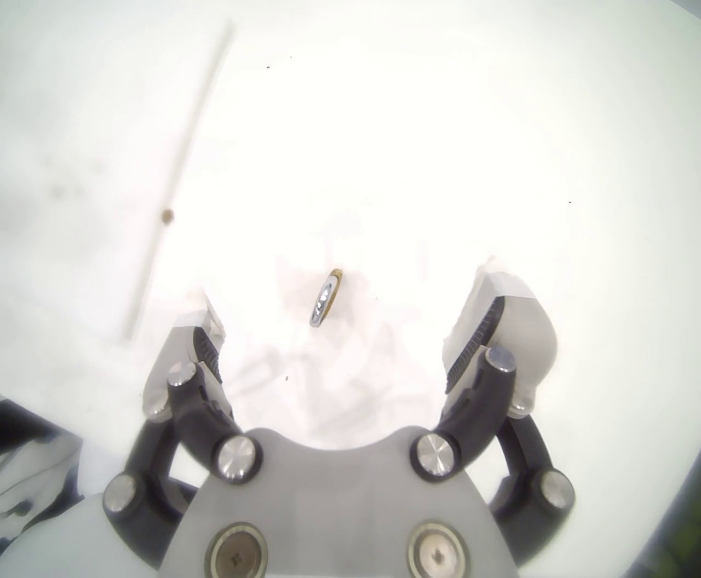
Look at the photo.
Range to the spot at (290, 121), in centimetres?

Maybe 21.6 centimetres.

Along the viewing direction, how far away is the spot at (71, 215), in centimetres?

22.2 centimetres from the camera.

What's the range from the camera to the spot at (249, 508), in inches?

2.0 inches from the camera.

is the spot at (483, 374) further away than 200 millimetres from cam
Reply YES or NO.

NO

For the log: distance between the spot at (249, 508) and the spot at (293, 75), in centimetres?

Around 27.2 centimetres, point to point.

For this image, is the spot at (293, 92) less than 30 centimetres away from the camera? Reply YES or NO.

YES

